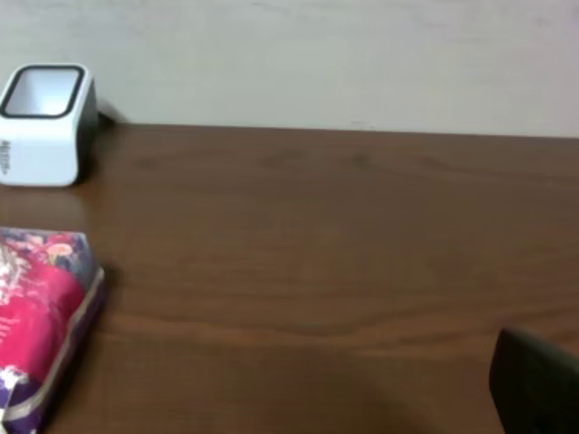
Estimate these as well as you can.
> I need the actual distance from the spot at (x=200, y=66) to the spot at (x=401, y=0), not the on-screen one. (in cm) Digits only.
22.5
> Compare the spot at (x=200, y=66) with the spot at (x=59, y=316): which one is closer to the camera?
spot at (x=59, y=316)
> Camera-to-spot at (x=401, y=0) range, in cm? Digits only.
54.2
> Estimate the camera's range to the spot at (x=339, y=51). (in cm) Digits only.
56.7
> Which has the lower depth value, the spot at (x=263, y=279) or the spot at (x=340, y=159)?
spot at (x=263, y=279)
